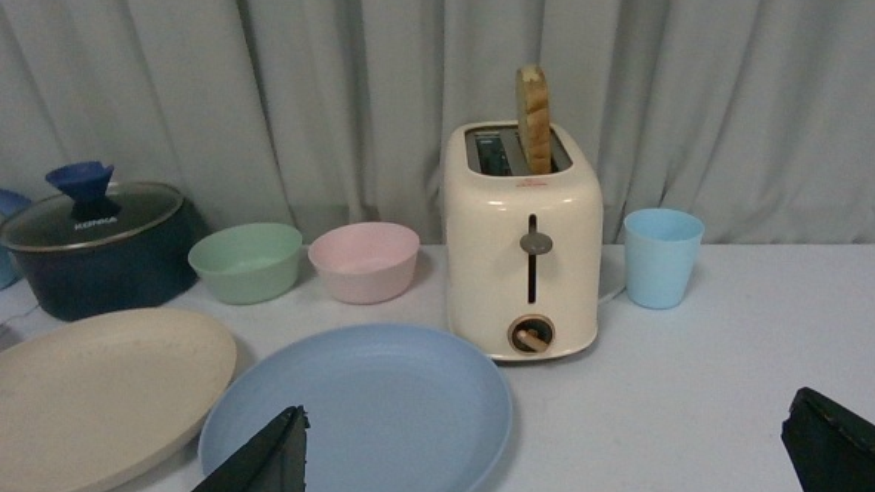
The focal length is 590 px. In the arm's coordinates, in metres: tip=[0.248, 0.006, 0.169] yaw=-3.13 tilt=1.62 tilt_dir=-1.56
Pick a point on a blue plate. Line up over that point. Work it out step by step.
Blue plate: at (359, 427)
Where the gripper would land: below the picture
Offset right in the picture ≈ -0.104 m
Offset up in the picture ≈ 0.271 m
Picture right, in the arm's axes = (cos(yaw), sin(yaw)) = (cos(-3.13), sin(-3.13)) = (-1.000, -0.012)
Picture up, in the arm's axes = (-sin(yaw), cos(yaw)) = (0.012, -1.000)
Move = offset right · picture right + offset up · picture up = -0.104 · (-1.000, -0.012) + 0.271 · (0.012, -1.000) = (0.107, -0.270) m
Goal = tip + move = (0.248, 0.006) + (0.107, -0.270) = (0.355, -0.264) m
Length of the move = √(0.107² + (-0.270)²) = 0.290 m
Already lined up (within 0.02 m)? 0.290 ≥ 0.02, so no
